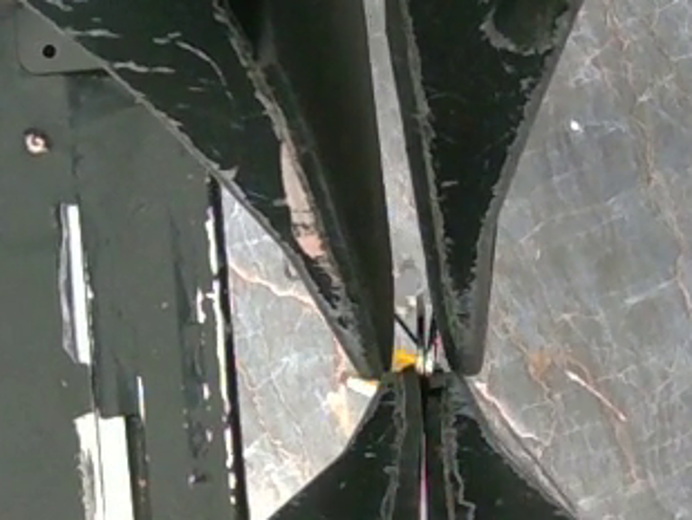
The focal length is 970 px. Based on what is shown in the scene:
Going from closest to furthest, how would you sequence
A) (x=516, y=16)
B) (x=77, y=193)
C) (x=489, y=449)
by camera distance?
1. (x=516, y=16)
2. (x=489, y=449)
3. (x=77, y=193)

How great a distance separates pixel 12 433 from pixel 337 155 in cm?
36.8

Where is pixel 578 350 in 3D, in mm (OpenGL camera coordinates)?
(103, -40, -419)

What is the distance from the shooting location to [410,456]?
108 millimetres

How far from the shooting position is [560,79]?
16.66 inches

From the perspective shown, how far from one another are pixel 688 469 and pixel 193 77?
0.371m

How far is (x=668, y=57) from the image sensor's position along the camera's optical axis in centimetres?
41.7

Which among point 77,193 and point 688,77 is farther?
point 77,193

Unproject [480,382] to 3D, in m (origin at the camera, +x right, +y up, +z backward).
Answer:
(0.060, -0.054, -0.425)

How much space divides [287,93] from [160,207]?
34.7 cm

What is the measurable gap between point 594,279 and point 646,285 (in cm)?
2.3

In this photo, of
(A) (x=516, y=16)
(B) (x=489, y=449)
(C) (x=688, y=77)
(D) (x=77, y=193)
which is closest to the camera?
(A) (x=516, y=16)

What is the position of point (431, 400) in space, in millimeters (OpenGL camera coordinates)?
(12, -19, -131)

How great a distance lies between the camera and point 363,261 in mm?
134

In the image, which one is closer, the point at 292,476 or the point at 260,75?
the point at 260,75

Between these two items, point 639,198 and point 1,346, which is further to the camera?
point 1,346

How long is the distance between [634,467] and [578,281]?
0.281 ft

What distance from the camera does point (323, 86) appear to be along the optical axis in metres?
0.118

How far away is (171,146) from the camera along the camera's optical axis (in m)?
0.442

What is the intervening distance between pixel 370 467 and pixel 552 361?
0.331 meters

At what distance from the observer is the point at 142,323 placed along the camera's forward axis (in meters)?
0.442

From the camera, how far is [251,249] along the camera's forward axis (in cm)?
43.9

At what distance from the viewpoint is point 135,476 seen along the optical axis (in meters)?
0.442
